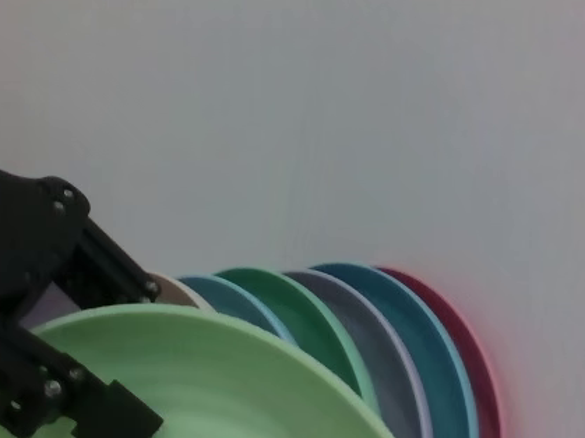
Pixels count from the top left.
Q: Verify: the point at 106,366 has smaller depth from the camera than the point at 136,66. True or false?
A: True
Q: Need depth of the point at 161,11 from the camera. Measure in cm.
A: 65.8 cm
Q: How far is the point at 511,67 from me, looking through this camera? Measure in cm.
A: 45.1 cm
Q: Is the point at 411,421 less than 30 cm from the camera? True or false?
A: False
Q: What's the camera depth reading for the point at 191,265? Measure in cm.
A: 63.7 cm
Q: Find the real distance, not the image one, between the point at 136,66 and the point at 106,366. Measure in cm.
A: 44.5 cm
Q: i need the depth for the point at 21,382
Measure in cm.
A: 23.4 cm
